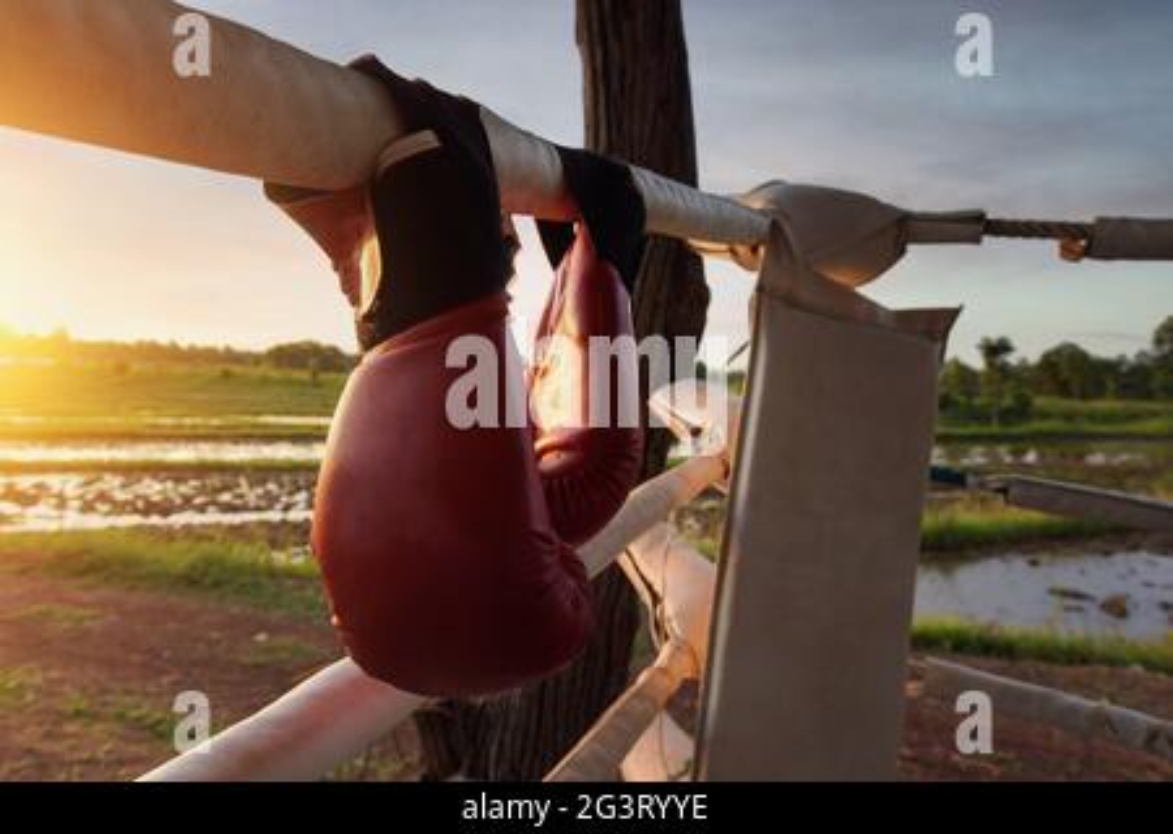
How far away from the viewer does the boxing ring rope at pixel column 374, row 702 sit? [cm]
Roughly 76.6 cm from the viewpoint.
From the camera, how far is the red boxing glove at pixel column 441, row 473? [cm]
56.9 cm, roughly.
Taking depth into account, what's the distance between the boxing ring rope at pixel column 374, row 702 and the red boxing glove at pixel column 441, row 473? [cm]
The distance is about 25.9 cm.
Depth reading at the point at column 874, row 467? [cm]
I'd estimate 83.9 cm.
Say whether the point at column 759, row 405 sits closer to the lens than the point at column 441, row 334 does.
no
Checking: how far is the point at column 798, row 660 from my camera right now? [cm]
Looks like 79.8 cm.
